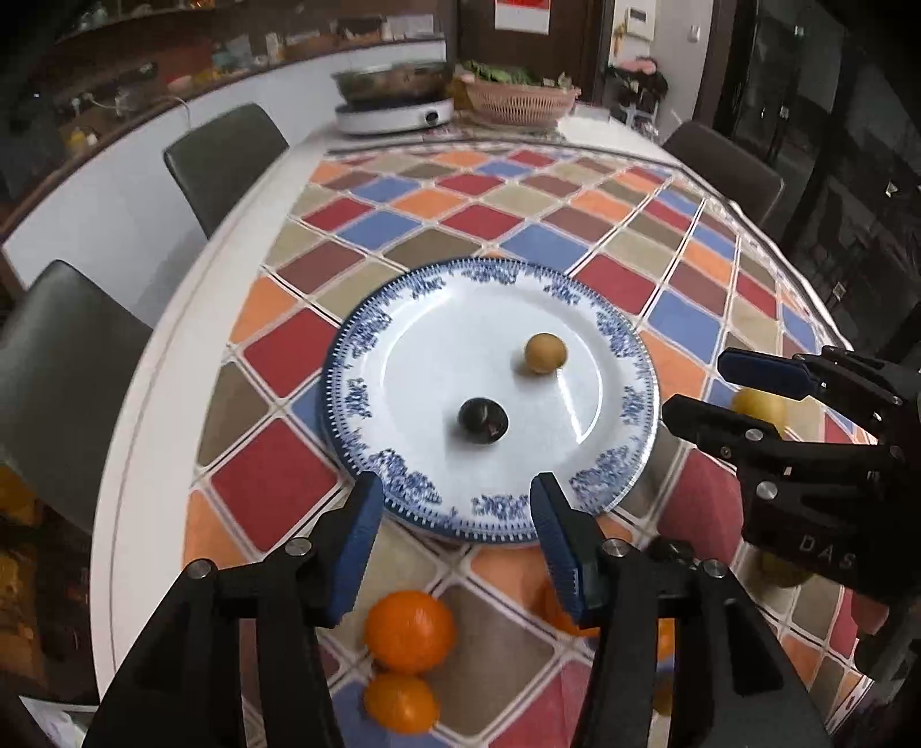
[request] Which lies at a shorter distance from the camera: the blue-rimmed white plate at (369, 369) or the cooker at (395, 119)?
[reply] blue-rimmed white plate
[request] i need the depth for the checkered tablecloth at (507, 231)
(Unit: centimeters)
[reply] 33
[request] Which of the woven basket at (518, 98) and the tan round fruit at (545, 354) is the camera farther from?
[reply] woven basket
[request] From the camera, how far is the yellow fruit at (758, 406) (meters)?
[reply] 0.17
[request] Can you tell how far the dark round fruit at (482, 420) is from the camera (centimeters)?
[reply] 19
